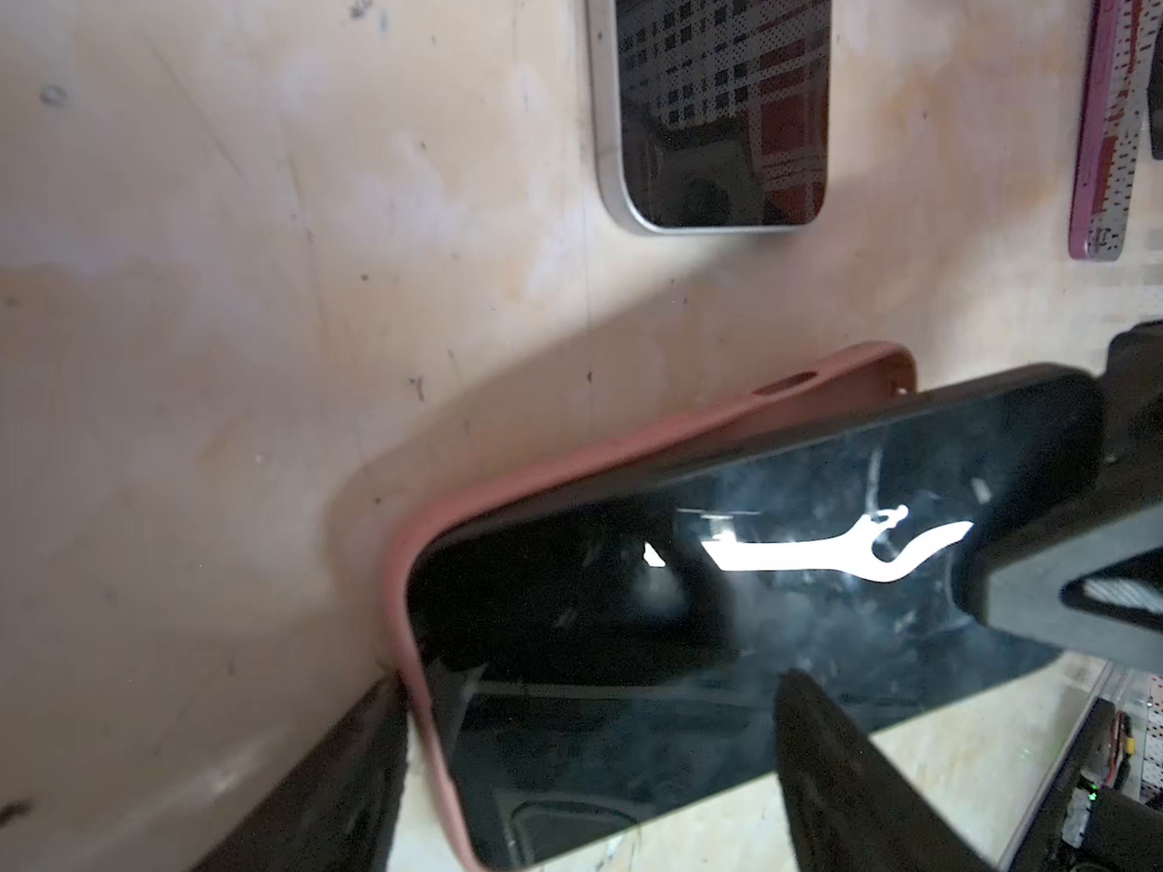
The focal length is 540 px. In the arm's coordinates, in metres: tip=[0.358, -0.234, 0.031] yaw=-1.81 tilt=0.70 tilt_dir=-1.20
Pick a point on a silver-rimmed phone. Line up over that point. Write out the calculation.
Silver-rimmed phone: pixel (719, 96)
Where the gripper would land: (572, 697)
Gap right in the image ~ 0.042 m
Gap up in the image ~ 0.110 m
Image right, in the arm's axes = (cos(yaw), sin(yaw)) = (cos(-1.81), sin(-1.81)) = (-0.237, -0.972)
Image up, in the arm's axes = (-sin(yaw), cos(yaw)) = (0.972, -0.237)
Move = gap right * image right + gap up * image up = 0.042 * (-0.237, -0.972) + 0.110 * (0.972, -0.237) = (0.097, -0.067) m
New position = tip + move = (0.358, -0.234) + (0.097, -0.067) = (0.455, -0.301) m
Length of the move = sqrt(0.097**2 + (-0.067)**2) = 0.118 m
Lined up before moving (within 0.02 m)? 0.118 >= 0.02, so no
